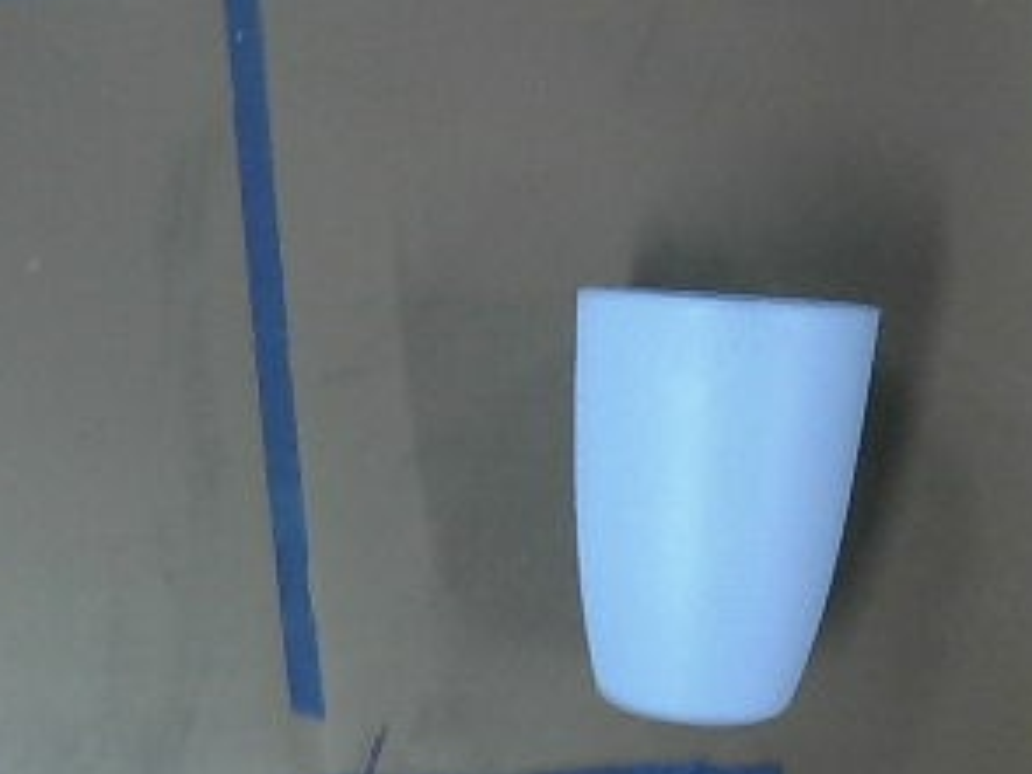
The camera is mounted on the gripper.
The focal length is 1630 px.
[INFO] the cup real width (inches): 2.8
[INFO] approx. length of the cup (inches): 4.2
